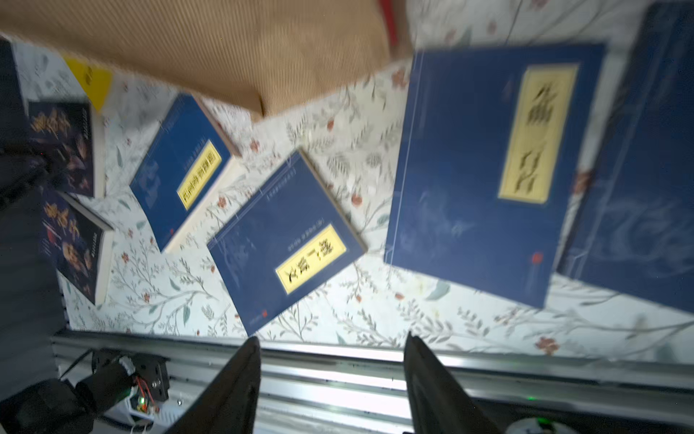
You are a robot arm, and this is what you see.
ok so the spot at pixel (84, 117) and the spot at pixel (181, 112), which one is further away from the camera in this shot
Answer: The spot at pixel (84, 117).
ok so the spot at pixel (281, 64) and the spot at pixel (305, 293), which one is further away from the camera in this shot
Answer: The spot at pixel (305, 293).
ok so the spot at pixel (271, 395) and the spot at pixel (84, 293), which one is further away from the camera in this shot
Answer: The spot at pixel (84, 293).
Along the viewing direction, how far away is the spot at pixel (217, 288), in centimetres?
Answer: ~35.1 cm.
